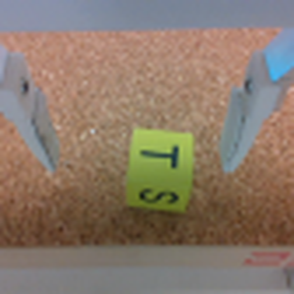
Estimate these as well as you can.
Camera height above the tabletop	20.4 cm.
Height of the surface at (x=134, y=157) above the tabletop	3.5 cm.
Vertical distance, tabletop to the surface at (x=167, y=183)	3.2 cm.
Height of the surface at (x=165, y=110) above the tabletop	0.0 cm.
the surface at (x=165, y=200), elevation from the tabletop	1.5 cm.
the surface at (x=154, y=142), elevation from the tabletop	3.5 cm.
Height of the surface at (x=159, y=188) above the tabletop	2.7 cm.
